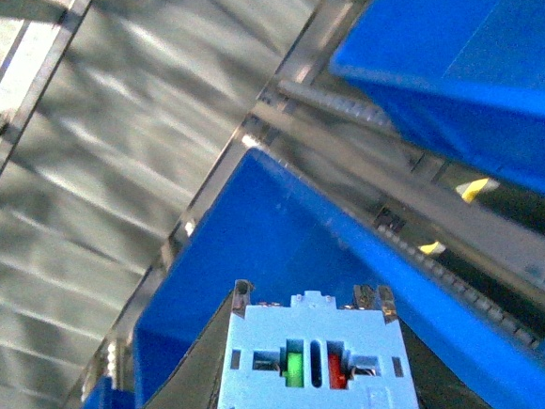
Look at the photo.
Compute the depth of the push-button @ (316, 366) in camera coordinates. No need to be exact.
7 centimeters
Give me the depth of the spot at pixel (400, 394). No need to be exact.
6 centimeters
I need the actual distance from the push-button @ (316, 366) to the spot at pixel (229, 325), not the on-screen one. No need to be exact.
2 centimeters
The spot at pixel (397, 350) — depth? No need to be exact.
7 centimeters
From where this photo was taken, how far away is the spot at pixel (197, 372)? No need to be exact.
6 centimeters
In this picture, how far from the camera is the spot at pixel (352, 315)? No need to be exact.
8 centimeters
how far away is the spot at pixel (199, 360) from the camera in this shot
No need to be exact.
7 centimeters
